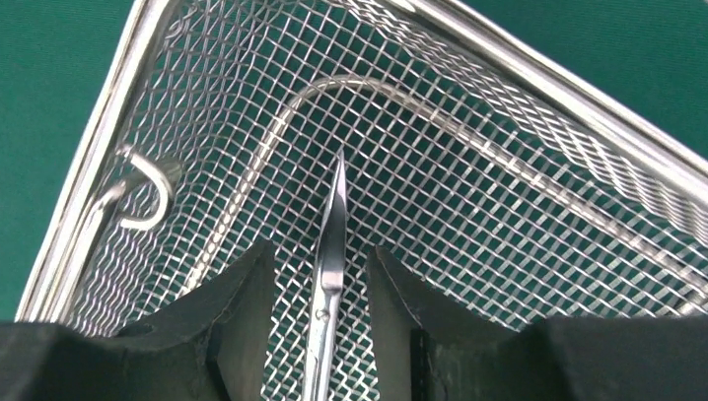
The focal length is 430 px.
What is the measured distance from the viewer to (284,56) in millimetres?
141

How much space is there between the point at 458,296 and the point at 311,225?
0.060m

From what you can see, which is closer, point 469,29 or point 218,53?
point 469,29

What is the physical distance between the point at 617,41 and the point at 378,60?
0.074 metres

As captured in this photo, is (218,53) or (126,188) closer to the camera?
(126,188)

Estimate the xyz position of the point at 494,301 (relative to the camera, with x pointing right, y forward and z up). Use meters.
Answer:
(0.051, 0.160, -0.037)

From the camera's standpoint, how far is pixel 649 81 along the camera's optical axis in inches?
5.45

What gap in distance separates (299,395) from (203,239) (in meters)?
0.078

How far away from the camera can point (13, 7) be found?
5.64 inches

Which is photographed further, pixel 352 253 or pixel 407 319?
pixel 352 253

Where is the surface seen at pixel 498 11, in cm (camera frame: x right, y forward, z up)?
(4.5, 13.5, 5.9)

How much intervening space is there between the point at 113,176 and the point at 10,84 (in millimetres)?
107

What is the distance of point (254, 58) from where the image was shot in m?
0.139

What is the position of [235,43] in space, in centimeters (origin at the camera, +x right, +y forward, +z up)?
(-3.6, 12.5, 4.7)

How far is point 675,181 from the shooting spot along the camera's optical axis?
0.262ft

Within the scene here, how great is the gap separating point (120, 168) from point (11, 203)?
0.389ft

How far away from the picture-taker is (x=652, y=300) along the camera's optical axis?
0.512ft

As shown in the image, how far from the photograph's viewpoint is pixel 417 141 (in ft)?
0.476

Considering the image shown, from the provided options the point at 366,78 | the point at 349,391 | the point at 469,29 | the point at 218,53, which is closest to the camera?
the point at 469,29

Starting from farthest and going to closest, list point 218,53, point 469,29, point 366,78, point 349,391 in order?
point 349,391 → point 366,78 → point 218,53 → point 469,29

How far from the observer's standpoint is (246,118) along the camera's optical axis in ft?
0.485

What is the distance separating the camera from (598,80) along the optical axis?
0.139 m

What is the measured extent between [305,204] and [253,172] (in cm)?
2.2
